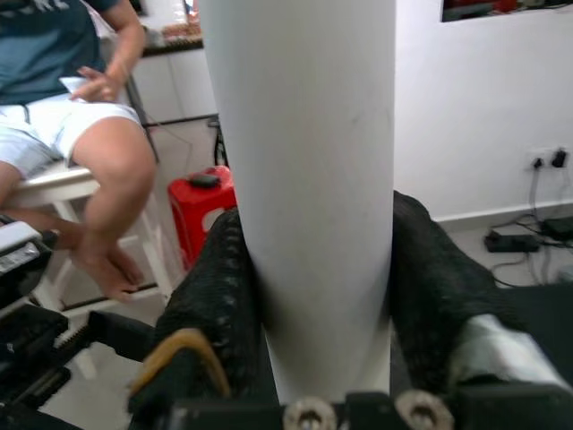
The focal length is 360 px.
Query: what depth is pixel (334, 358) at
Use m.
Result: 0.079
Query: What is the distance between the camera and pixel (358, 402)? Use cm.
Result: 5.9
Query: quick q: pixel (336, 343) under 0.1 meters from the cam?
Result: Yes.
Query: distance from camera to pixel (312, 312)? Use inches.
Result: 2.9
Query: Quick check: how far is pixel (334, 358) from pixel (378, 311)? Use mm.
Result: 14
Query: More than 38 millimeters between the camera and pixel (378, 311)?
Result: Yes.
